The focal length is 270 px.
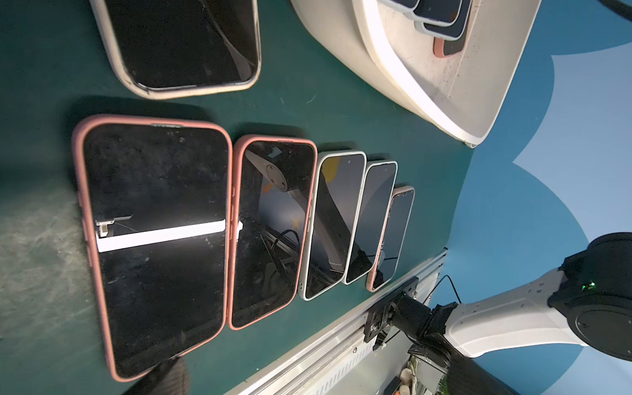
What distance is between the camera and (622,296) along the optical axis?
0.229 metres

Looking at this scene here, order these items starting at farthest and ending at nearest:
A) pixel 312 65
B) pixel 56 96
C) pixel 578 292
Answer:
pixel 578 292
pixel 312 65
pixel 56 96

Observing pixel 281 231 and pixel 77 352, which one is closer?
pixel 77 352

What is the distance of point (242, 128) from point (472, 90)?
327mm

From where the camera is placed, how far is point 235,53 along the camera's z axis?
6.03 inches

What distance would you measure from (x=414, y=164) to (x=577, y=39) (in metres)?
0.476

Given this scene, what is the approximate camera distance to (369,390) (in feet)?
2.001

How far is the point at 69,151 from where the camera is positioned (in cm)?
12.1

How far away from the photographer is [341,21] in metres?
0.146

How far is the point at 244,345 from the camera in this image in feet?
0.814

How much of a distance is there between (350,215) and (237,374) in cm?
18.3

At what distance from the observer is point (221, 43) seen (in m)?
0.147

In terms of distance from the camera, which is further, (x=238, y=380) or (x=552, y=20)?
(x=552, y=20)

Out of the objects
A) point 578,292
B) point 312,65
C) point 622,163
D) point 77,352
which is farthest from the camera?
point 622,163

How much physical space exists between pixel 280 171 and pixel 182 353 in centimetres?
13.9

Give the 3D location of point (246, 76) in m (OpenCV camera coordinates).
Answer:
(-0.041, -0.066, 0.161)

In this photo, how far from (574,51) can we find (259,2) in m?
0.701

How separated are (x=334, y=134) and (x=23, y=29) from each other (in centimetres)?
19.4

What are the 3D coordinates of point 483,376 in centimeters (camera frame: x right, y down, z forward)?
(4.9, 4.9, 7.7)

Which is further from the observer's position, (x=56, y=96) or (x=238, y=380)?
(x=238, y=380)

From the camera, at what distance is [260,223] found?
20.6 cm

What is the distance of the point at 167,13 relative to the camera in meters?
0.126

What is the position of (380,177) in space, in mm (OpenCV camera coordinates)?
(76, -21, 322)
